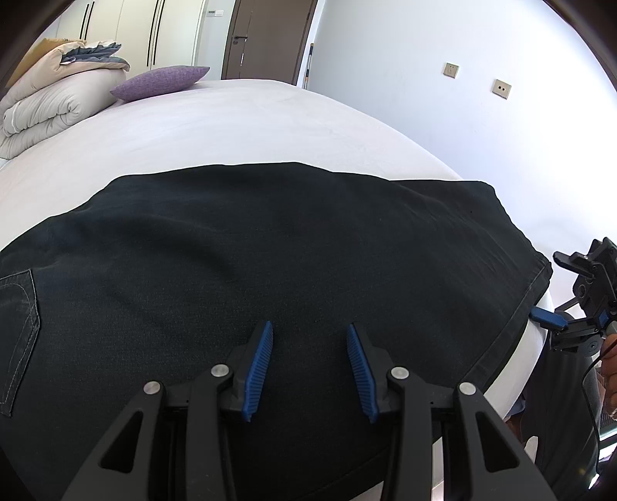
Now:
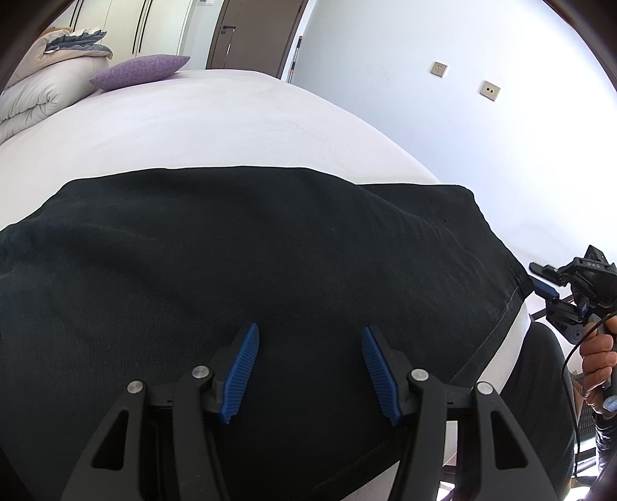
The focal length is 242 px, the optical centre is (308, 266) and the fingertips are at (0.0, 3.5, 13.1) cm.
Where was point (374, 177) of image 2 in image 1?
[406, 175]
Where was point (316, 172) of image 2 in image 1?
[359, 175]
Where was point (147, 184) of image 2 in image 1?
[205, 179]
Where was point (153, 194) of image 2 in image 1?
[213, 188]
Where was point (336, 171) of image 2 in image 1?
[375, 173]
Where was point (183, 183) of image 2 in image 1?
[242, 178]
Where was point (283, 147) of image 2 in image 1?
[326, 151]
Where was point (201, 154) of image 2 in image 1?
[251, 155]
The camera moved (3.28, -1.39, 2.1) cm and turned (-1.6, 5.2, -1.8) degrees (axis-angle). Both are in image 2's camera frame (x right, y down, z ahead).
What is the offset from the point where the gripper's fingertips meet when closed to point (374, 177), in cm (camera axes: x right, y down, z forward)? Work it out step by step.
In image 1: (406, 175)
Lens distortion: too large to triangulate
Estimated depth ≈ 28.4 cm
Right of the camera ≈ 8.3 cm
Down from the camera ≈ -11.3 cm
From the fingertips = (right, down, depth) - fingertips = (8.3, -11.3, 28.4) - (0.0, 3.5, 13.1) = (8.3, -14.8, 15.3) cm
Would closing now pinch that exact spot? no
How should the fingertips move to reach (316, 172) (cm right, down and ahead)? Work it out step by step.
In image 1: (359, 175)
Lens distortion: too large to triangulate
Estimated depth ≈ 20.4 cm
Right of the camera ≈ 0.7 cm
Down from the camera ≈ -8.4 cm
From the fingertips = (right, down, depth) - fingertips = (0.7, -8.4, 20.4) - (0.0, 3.5, 13.1) = (0.7, -11.9, 7.3) cm
Would closing now pinch that exact spot? no
